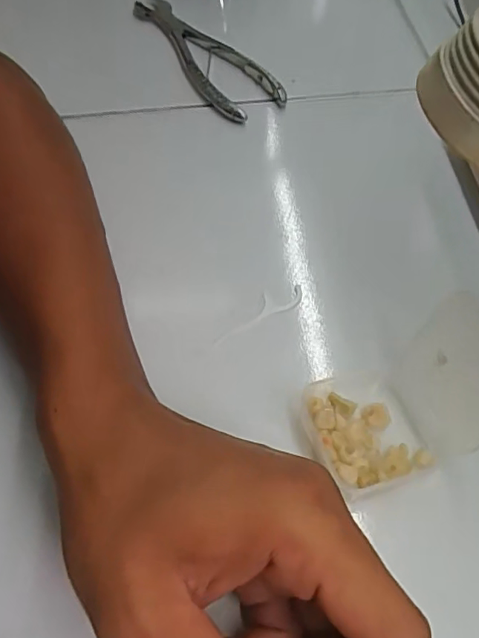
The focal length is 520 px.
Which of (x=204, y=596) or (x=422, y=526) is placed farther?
(x=422, y=526)

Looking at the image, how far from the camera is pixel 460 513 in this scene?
0.743ft

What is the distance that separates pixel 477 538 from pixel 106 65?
2.344 feet

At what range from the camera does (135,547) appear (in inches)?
6.39

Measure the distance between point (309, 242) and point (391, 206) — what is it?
0.094 meters

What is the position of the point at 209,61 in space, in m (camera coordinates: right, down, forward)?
(-0.025, -0.220, 0.448)

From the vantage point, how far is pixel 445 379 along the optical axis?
236mm

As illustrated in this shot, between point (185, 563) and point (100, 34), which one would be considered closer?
point (185, 563)

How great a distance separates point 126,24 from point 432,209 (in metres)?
0.449

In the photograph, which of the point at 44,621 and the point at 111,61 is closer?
the point at 44,621

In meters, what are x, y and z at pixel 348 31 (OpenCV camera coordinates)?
(0.199, -0.523, 0.957)

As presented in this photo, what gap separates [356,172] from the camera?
406 millimetres

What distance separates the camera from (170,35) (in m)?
0.444

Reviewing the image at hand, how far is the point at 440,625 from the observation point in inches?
8.17

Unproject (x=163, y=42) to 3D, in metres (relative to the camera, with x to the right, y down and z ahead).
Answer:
(-0.091, -0.327, 0.622)

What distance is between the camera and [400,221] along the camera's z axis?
0.410m

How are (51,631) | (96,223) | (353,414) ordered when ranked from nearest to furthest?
(51,631)
(353,414)
(96,223)

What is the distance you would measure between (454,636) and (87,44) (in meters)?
0.748

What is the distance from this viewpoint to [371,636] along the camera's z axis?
0.501 feet

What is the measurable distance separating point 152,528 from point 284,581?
44 mm

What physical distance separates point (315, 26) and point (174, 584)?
40.59 inches

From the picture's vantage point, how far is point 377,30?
0.928m

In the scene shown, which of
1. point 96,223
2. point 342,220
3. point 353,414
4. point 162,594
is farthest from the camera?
point 342,220
